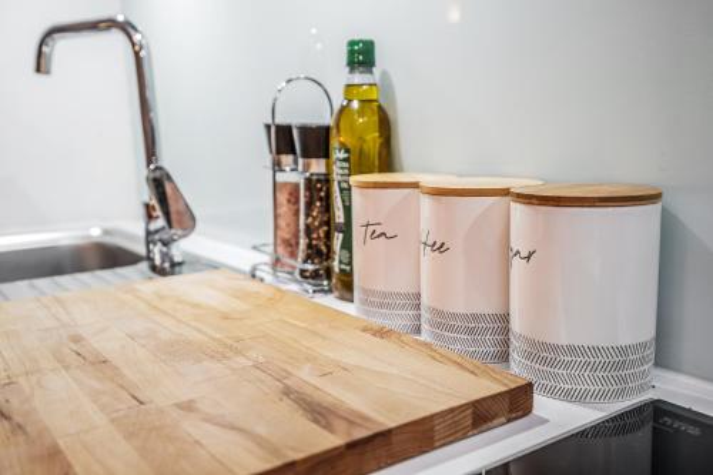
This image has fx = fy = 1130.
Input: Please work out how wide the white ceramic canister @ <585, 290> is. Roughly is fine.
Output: Best guess: 11 cm.
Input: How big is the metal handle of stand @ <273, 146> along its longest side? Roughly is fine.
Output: My estimate is 22 cm.
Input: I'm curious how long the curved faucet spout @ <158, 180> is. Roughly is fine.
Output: Probably 32 cm.
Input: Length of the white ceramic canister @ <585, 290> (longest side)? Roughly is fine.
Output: around 16 cm
